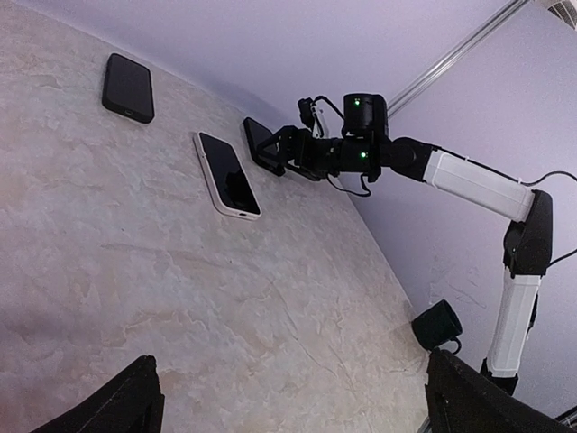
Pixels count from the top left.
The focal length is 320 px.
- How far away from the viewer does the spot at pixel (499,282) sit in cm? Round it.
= 67
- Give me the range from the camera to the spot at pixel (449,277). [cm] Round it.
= 75
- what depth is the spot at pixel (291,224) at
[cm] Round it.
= 51
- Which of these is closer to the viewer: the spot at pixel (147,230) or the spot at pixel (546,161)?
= spot at pixel (147,230)
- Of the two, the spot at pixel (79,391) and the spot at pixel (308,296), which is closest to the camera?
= spot at pixel (79,391)
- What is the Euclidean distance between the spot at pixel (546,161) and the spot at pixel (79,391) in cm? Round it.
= 97
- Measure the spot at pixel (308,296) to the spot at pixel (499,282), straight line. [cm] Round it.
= 56
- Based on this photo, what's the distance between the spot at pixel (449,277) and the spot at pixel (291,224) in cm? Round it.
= 50
